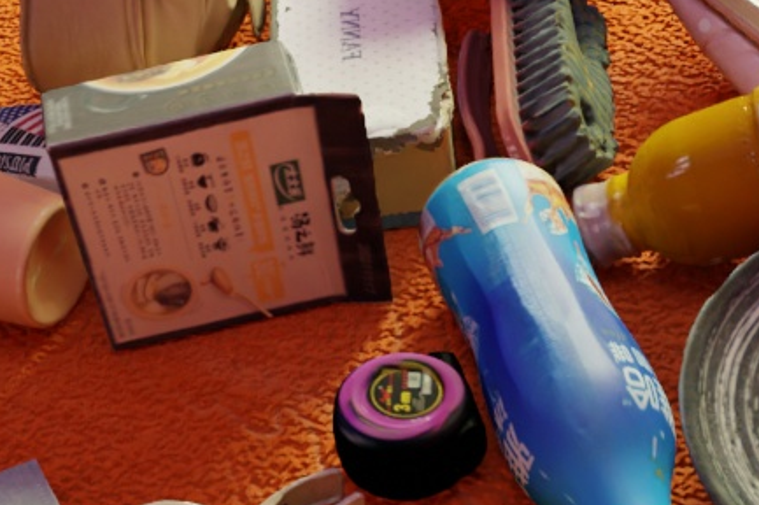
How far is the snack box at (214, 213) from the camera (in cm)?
67.6
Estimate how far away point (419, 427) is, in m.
0.608
